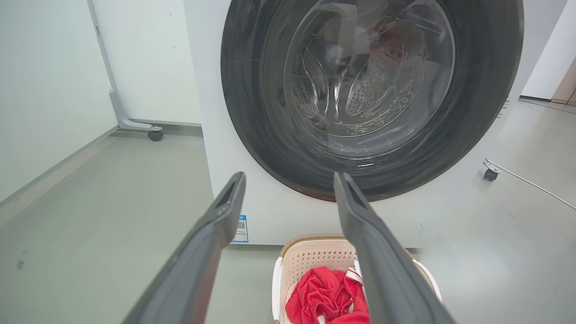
Comparing how far the basket at <315, 258> and point <308, 173> are from the camera, the farther is the basket at <315, 258>.
Of point <49, 59> and point <165, 60>, the camera is farther from point <165, 60>.
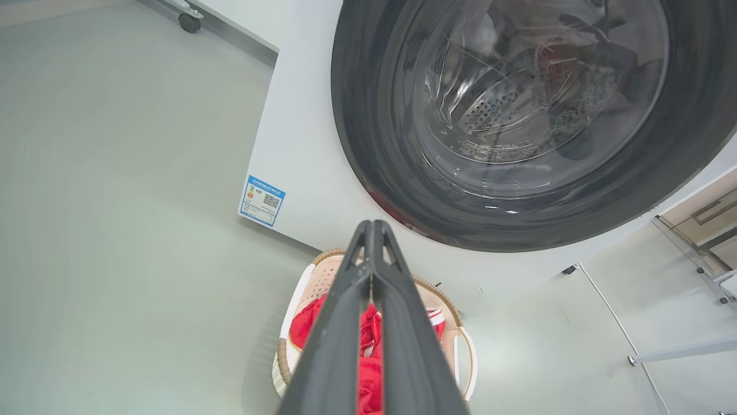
Comparing how far point <637, 29> and point <531, 262> are from the camera, the farther is point <531, 262>.
Of point <126, 342> and point <243, 104>, the camera is farther from point <243, 104>.
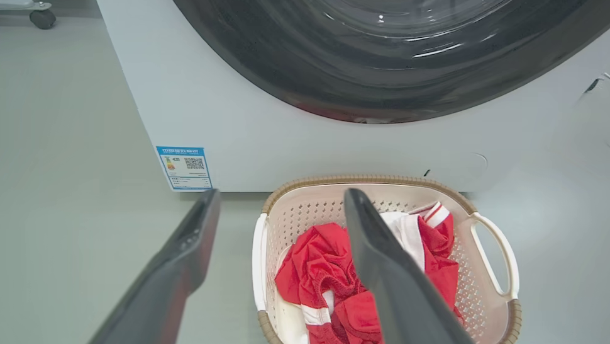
Comparing how far point <277, 3> and point <550, 332> are from the camera, the farther is point <550, 332>.
Of point <456, 301> and point <328, 77>, the camera is farther from point <456, 301>.
